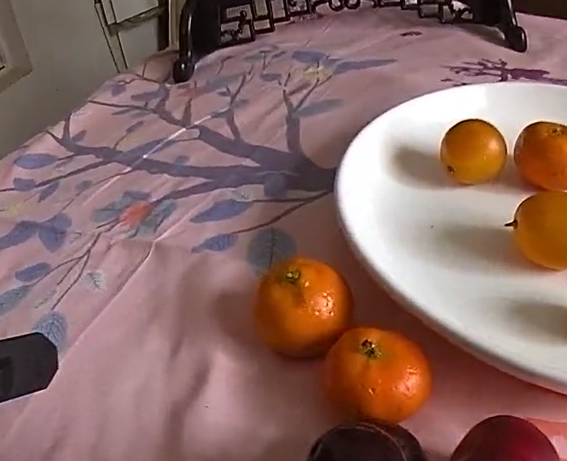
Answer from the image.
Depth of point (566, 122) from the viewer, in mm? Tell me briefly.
Measured from the camera, point (566, 122) is 297mm away.
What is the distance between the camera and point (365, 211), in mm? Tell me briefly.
In this image, the depth of point (365, 211) is roughly 233mm.
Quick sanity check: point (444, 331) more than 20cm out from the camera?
No
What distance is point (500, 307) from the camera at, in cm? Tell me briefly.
The range from the camera to point (500, 307) is 19.7cm.
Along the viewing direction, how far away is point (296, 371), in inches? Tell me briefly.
Point (296, 371) appears at a camera distance of 7.7in.
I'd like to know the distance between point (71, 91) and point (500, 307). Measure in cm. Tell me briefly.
The distance separating point (71, 91) and point (500, 307) is roughly 143.6cm.
